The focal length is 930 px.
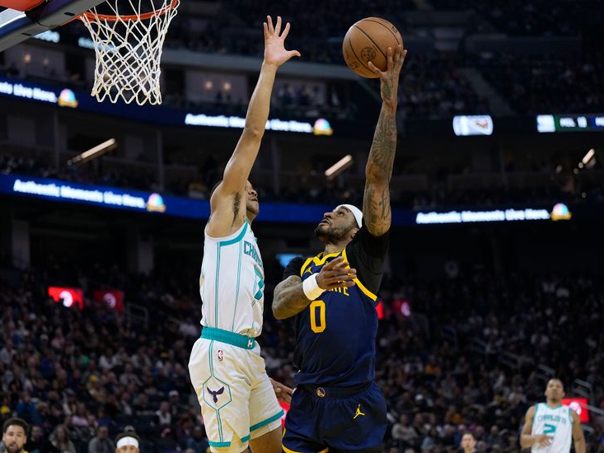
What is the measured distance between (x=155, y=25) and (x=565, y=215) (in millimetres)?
23194

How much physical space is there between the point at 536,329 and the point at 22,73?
16286 millimetres

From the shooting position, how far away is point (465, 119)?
2963 cm

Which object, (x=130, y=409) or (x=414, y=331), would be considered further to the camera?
(x=414, y=331)

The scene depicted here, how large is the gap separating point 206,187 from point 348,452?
23554mm

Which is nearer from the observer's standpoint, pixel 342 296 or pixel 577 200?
pixel 342 296

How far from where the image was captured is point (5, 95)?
913 inches

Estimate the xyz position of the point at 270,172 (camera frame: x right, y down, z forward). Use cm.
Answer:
(-104, -179, 3089)

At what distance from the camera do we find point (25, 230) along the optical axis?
26.1 m

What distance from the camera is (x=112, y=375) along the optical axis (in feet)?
55.5

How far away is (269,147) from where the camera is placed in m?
30.9

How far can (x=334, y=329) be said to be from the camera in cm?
501

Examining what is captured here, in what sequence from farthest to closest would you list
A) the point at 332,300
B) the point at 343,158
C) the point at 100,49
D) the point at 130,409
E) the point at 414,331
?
the point at 343,158 > the point at 414,331 > the point at 130,409 > the point at 100,49 > the point at 332,300

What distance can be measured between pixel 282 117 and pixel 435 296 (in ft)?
23.9

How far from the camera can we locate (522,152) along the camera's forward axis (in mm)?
33493

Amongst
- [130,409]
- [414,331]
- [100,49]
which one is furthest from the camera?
[414,331]

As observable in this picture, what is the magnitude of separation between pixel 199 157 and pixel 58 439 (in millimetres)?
19344

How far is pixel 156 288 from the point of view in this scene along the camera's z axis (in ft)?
80.8

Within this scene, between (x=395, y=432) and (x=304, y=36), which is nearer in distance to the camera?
(x=395, y=432)

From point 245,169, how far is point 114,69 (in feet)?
12.1

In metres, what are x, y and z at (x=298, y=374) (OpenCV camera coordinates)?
(-0.02, 0.81, 5.12)

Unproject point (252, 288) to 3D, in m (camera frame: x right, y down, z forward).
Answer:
(-0.27, 0.34, 5.14)

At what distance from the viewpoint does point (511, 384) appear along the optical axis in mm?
23173
